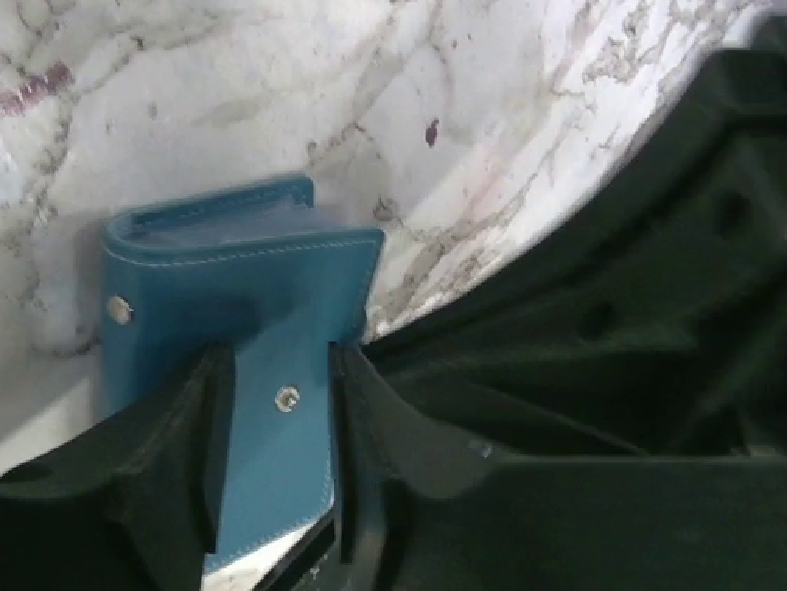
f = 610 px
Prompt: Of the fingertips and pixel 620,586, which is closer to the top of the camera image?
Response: the fingertips

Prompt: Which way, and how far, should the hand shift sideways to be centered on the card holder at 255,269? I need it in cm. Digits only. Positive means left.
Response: 0.6

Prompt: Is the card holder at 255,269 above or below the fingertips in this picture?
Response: above

